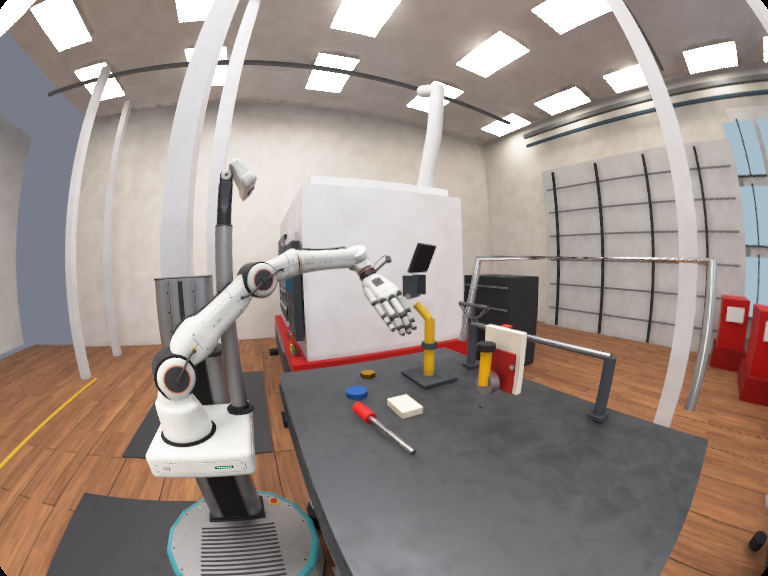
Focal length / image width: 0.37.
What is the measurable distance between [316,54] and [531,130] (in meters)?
4.78

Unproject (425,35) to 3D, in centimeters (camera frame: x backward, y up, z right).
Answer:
(-285.4, 350.6, 57.6)

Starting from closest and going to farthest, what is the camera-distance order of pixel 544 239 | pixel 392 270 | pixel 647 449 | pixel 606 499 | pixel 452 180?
pixel 606 499
pixel 647 449
pixel 392 270
pixel 544 239
pixel 452 180

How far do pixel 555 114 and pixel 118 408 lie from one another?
27.413 ft

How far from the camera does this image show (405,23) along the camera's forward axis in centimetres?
261.9

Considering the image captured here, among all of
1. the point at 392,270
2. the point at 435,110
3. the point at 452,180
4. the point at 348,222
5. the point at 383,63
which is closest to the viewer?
the point at 348,222

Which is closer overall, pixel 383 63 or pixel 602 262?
pixel 383 63

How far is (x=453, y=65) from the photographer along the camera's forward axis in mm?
3533

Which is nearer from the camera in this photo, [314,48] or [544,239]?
[314,48]

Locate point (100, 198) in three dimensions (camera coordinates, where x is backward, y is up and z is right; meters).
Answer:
(-3.205, 1.639, -5.193)

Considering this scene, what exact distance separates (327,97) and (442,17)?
2.77 metres

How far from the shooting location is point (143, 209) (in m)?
3.66

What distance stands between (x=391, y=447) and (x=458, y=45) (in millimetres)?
4712

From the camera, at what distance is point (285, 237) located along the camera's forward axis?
291.4 centimetres

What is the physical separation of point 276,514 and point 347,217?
192.8 cm

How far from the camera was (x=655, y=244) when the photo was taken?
305.8 centimetres

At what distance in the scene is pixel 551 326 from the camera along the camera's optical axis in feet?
16.49

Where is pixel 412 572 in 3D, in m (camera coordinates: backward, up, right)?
(-0.252, -0.389, 0.039)

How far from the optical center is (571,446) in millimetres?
485

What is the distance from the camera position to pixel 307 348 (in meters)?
2.04

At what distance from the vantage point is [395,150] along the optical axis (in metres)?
5.63

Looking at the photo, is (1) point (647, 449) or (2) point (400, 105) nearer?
(1) point (647, 449)

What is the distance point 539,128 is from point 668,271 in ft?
13.17
